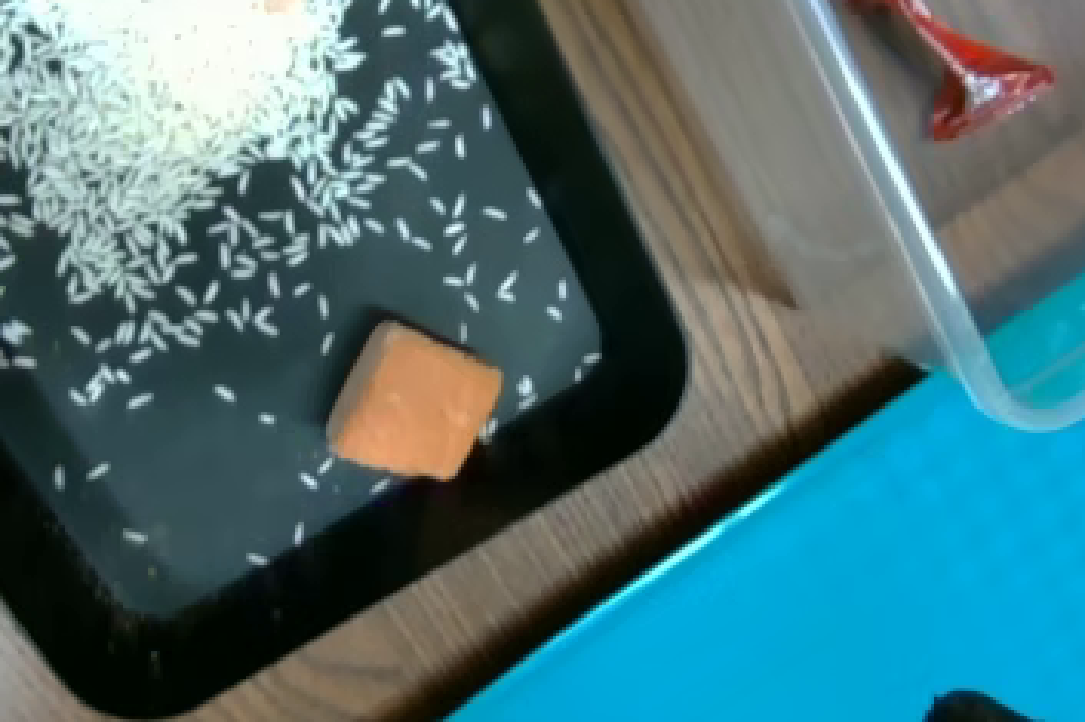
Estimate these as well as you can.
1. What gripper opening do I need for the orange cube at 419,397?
4.0 centimetres or so.
